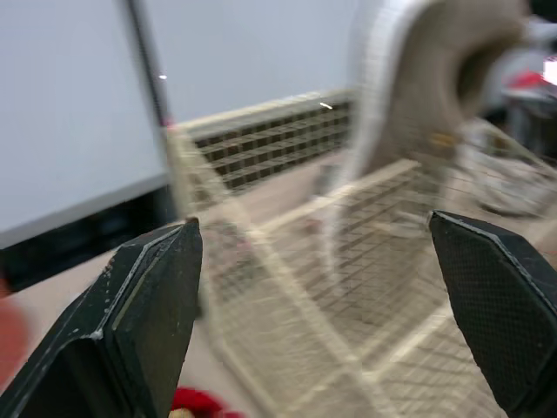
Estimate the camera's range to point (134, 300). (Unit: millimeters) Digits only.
61
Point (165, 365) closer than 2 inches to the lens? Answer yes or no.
No.
